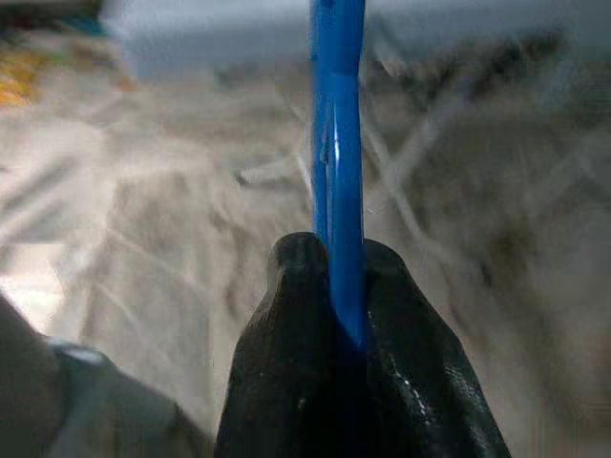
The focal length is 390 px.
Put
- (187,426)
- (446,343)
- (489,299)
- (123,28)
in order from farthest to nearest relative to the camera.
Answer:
(489,299), (187,426), (123,28), (446,343)

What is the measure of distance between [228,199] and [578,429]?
102.4cm

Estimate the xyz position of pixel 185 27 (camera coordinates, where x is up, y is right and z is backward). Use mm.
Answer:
(160, -97, -304)

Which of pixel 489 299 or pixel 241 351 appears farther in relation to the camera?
pixel 489 299

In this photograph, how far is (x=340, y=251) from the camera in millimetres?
72

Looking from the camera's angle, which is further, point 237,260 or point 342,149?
point 237,260

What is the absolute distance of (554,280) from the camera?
3.199 feet

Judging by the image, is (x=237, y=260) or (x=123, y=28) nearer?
(x=123, y=28)

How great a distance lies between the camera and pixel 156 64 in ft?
1.022

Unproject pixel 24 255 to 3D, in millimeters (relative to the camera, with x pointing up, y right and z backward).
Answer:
(-71, -769, -1041)

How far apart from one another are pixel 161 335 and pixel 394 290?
0.911m

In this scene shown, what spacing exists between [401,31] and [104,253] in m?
0.979

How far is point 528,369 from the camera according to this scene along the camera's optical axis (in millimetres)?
840

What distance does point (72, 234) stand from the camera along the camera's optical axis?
109.3cm

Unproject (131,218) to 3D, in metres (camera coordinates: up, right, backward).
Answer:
(0.029, -0.520, -1.132)

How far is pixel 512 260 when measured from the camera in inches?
39.93

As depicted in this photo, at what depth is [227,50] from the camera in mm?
312

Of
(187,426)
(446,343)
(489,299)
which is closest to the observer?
(446,343)

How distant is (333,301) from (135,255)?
1.075 m

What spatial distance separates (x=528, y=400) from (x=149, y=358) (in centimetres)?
81.7

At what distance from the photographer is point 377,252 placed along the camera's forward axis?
0.257 feet

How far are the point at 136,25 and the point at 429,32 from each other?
0.808 ft

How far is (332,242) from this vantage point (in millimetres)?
73
